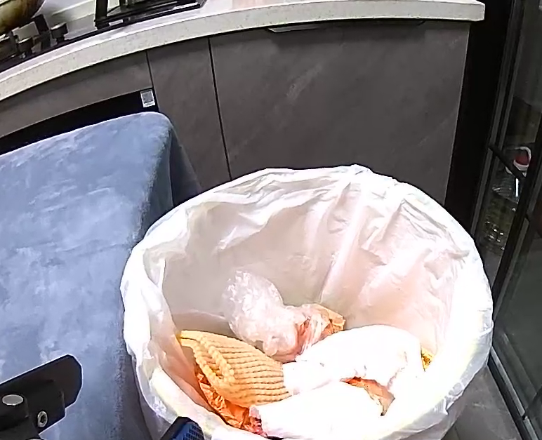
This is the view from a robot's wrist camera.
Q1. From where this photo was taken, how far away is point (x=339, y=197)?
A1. ~38.4 cm

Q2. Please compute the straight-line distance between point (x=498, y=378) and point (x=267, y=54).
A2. ~91.7 cm

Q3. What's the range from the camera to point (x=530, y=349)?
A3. ~79.1 cm

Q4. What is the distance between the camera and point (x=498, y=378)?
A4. ~92.1 cm

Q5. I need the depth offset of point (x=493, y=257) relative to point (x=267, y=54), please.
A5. ~24.8 cm

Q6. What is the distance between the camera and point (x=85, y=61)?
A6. ~75.0 cm

